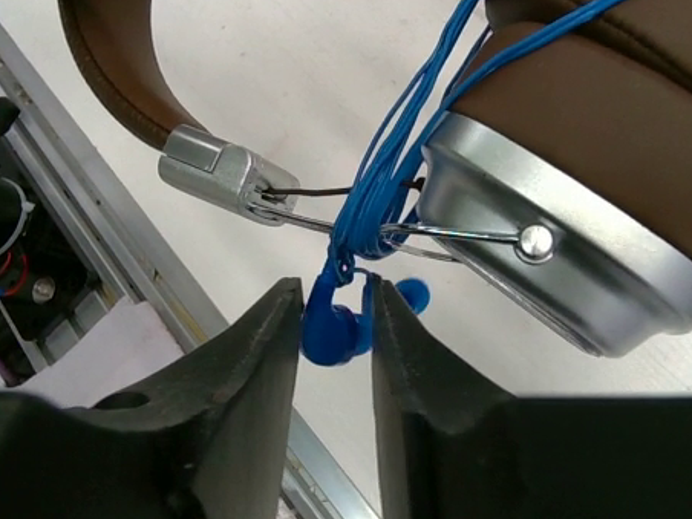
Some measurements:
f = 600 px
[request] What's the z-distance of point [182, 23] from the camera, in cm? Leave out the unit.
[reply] 47.3
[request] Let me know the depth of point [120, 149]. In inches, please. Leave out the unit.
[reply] 18.2
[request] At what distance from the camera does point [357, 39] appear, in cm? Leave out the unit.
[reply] 41.5
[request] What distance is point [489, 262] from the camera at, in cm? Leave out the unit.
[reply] 11.8
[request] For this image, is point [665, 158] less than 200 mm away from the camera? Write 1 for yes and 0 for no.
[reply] 1
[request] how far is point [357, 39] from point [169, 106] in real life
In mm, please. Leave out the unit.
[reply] 281
